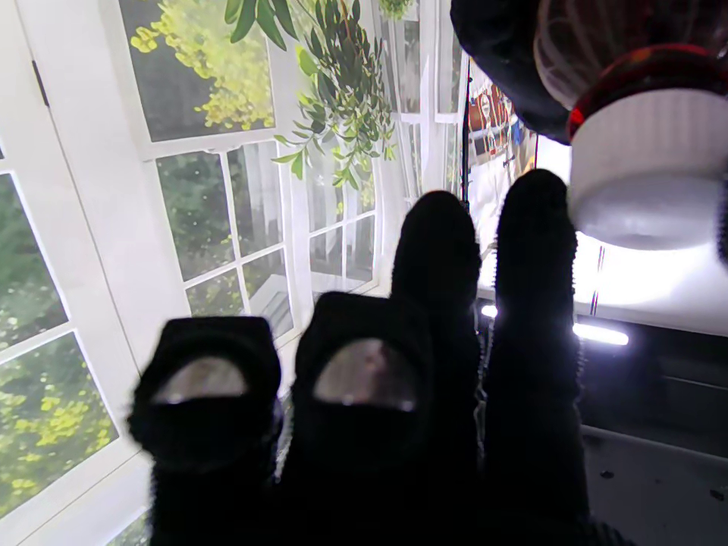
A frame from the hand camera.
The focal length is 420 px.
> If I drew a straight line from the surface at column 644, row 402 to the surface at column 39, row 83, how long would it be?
Approximately 289.2 cm.
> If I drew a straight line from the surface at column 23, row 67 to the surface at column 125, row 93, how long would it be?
Approximately 8.6 cm.
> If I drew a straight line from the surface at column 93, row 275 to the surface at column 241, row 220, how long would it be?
Approximately 20.4 cm.
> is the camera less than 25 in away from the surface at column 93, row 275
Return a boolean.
True
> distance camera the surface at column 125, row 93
Approximately 44.6 cm.
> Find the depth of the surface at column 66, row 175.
Approximately 42.4 cm.
